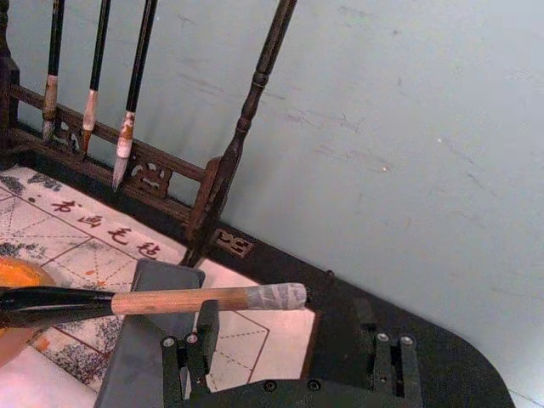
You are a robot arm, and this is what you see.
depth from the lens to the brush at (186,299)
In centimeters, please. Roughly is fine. 19 cm, roughly.
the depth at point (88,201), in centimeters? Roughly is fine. About 38 cm from the camera.
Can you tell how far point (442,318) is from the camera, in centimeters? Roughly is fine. It's about 42 cm away.
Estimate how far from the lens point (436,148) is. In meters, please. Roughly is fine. Roughly 0.36 m from the viewpoint.
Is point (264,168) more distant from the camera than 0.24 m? Yes.
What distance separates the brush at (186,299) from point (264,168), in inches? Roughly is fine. About 10 in.
